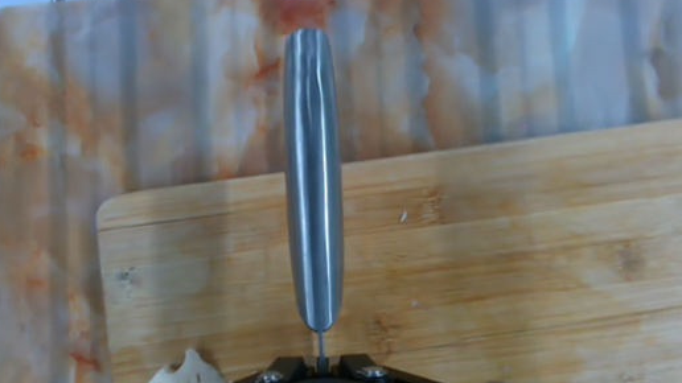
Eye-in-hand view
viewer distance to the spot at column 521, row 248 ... 30.6 centimeters
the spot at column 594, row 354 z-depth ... 30.0 centimeters
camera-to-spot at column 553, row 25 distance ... 33.7 centimeters
